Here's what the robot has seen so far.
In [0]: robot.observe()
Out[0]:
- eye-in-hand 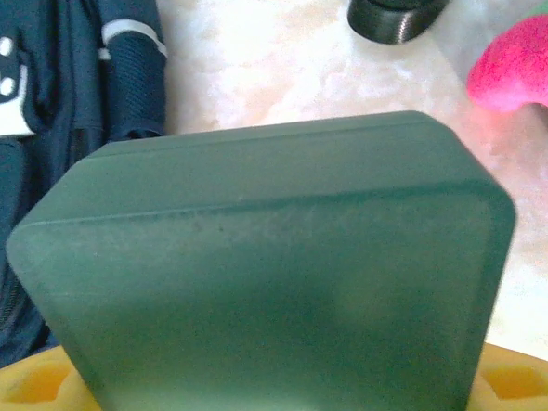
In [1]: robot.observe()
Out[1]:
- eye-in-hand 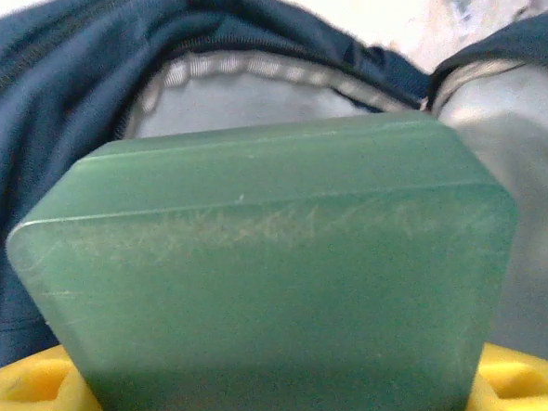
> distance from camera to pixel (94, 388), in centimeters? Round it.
7
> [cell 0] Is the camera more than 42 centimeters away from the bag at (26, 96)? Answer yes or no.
no
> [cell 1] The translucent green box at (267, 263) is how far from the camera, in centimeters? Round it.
5
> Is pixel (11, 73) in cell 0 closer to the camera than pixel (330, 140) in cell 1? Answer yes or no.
no
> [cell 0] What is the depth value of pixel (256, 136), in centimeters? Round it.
6
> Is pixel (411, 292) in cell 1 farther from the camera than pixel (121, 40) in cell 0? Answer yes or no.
no
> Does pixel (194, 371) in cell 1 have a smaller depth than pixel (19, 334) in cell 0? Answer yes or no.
yes
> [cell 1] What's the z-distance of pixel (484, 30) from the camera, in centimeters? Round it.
46
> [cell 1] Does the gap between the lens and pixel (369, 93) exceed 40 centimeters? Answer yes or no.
no
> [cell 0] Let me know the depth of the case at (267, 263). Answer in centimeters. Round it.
5
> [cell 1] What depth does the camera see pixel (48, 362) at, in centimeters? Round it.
7
